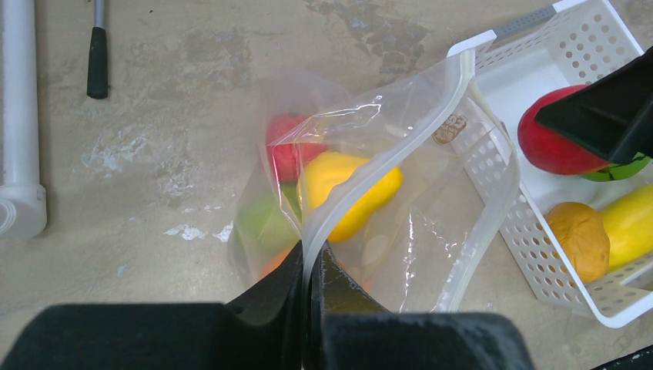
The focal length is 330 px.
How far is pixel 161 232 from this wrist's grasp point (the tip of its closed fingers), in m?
0.25

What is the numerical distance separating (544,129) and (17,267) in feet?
1.62

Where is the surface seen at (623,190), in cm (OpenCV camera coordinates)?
(36.1, 0.2, 40.5)

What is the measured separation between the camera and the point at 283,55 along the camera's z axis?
1.286ft

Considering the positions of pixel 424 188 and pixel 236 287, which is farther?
pixel 424 188

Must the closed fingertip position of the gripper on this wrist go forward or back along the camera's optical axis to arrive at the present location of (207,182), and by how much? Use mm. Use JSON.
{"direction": "forward", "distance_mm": 204}

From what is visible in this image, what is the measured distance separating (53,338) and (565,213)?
0.40 meters

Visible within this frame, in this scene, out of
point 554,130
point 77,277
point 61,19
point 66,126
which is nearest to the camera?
point 554,130

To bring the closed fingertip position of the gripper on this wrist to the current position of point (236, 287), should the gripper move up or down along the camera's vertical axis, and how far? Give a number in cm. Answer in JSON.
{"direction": "down", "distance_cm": 7.7}

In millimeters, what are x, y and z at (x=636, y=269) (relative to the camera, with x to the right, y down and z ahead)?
(310, 83, 333)

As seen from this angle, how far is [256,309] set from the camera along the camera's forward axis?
2.82 inches

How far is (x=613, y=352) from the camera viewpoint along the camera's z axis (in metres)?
0.36

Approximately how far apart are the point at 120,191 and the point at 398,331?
0.38 m

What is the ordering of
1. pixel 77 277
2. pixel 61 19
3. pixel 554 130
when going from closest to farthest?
1. pixel 554 130
2. pixel 77 277
3. pixel 61 19

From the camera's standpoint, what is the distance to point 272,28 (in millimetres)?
397

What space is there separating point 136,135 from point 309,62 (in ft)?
0.69

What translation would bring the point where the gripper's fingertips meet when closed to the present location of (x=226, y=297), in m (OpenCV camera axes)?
(-0.099, 0.086, 0.184)

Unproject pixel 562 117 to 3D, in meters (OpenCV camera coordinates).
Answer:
(0.174, -0.053, 0.246)

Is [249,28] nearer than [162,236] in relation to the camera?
No

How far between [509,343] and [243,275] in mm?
334

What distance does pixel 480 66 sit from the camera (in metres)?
0.39

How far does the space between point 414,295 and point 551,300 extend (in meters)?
0.14

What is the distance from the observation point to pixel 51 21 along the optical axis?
0.37 meters

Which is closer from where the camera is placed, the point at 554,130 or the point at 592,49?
the point at 554,130

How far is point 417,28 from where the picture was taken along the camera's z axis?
0.42 metres

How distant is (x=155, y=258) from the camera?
33.1 cm

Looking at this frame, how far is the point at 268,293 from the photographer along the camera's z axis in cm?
8.3
